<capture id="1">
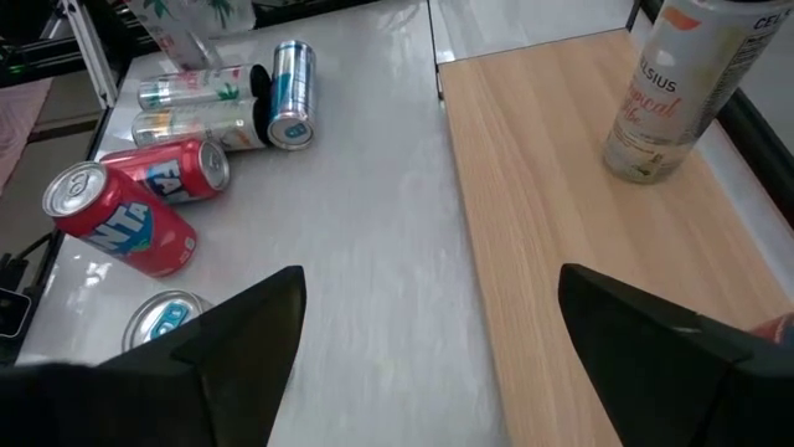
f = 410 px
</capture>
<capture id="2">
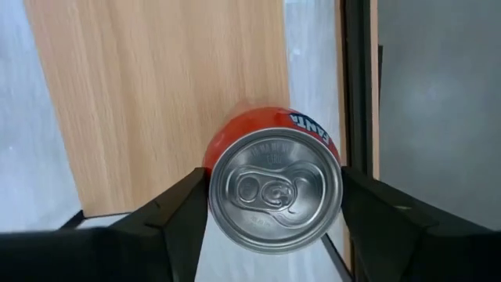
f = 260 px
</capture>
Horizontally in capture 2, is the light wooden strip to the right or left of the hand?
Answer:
left
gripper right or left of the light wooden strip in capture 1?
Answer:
left
